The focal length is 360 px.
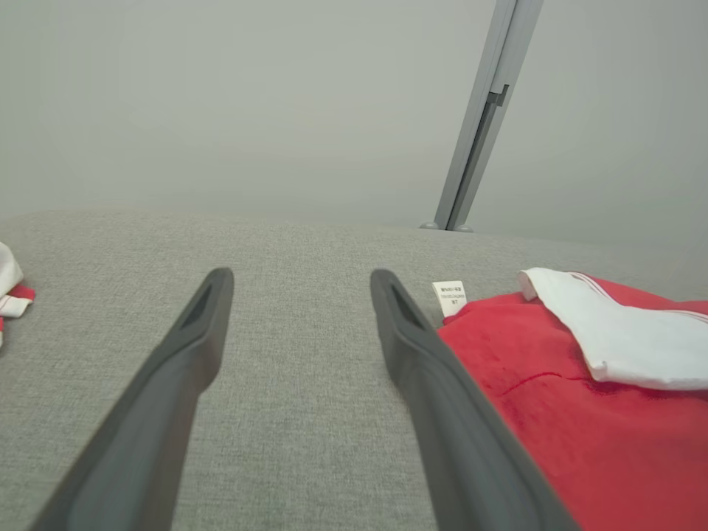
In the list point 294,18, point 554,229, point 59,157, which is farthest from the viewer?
point 554,229

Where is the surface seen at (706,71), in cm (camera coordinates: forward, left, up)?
(62.5, -59.4, 32.6)

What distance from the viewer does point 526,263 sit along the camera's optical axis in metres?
0.380

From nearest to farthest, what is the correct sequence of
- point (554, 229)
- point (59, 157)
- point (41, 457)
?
point (41, 457) → point (59, 157) → point (554, 229)

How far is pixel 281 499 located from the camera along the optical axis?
157 mm

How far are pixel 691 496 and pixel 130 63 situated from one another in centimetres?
78.4

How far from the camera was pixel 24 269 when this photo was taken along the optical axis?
0.867 feet

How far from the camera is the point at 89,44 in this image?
1.722ft

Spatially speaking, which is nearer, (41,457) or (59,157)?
(41,457)

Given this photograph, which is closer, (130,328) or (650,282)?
(130,328)

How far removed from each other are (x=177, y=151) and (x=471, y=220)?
0.597m

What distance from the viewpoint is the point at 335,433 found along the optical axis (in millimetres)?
187

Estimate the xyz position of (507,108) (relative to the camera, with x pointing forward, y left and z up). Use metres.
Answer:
(0.642, -0.265, 0.273)

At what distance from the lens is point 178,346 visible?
2.77 inches

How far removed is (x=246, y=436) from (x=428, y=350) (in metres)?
0.139

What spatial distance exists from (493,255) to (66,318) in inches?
14.90

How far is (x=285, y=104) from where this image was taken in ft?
1.991

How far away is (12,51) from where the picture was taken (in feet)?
1.688

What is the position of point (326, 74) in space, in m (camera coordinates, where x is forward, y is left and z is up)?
(0.587, 0.046, 0.319)

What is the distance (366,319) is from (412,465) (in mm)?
103

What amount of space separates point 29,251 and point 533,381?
40.2 centimetres

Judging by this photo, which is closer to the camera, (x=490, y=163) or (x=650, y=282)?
(x=650, y=282)

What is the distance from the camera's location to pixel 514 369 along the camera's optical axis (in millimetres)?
201
